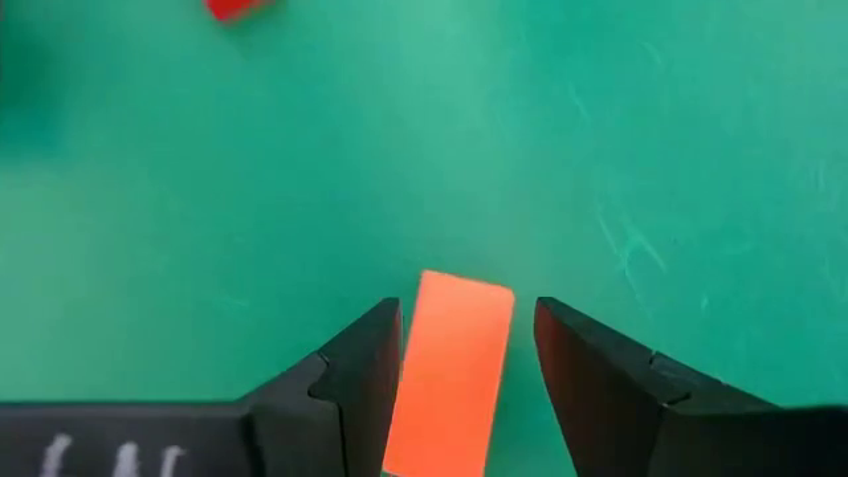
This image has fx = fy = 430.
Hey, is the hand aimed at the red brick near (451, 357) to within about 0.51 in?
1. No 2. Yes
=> 1. No
